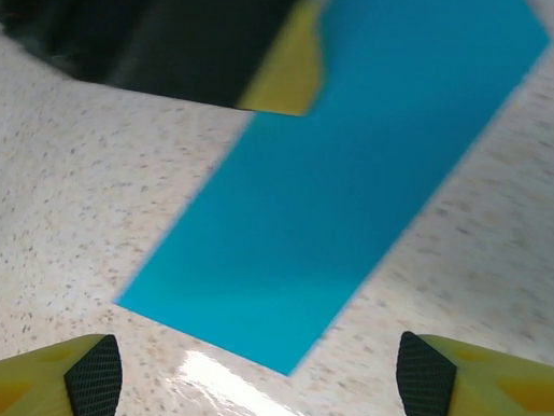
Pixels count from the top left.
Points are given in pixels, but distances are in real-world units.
The Euclidean distance from pixel (491, 79) to pixel (423, 331) measures 110 mm.
From where the picture was taken, pixel (413, 278) is about 190 mm away.
Pixel (541, 219) lies at roughly 176 mm from the camera.
From pixel (415, 180) to pixel (434, 203) it is 17 mm.
The camera sees pixel (423, 331) at a depth of 185 mm.
The estimated depth of pixel (491, 79) from the camera is 179 mm.
The z-distance from the camera to pixel (431, 281) is 187 mm.
